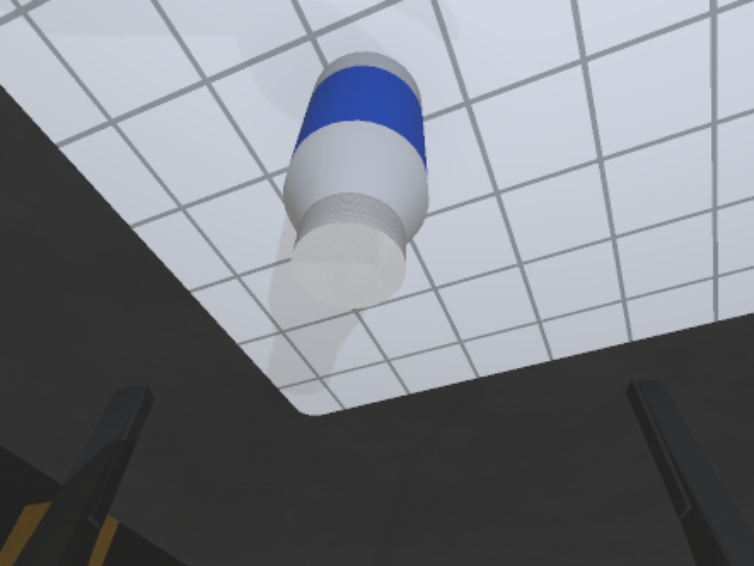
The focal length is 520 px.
Say whether the point at [45, 440] is left of the gripper.
A. Yes
B. No
Answer: A
Which way is the point at [243, 128] from the gripper, left or right?
A. right
B. left
Answer: B
How far would my fingertips travel in a straight line to get to the bottle?
A. 11.2 cm
B. 22.4 cm
C. 44.7 cm
D. 5.6 cm
Answer: D
Is the point at [406, 94] left or right of the gripper, and by how much? Use cm.
Answer: Right by 0.6 cm
How far forward of the tool tip is the point at [45, 440], along the tool axis?
A. 23.0 cm
B. 13.9 cm
Answer: B
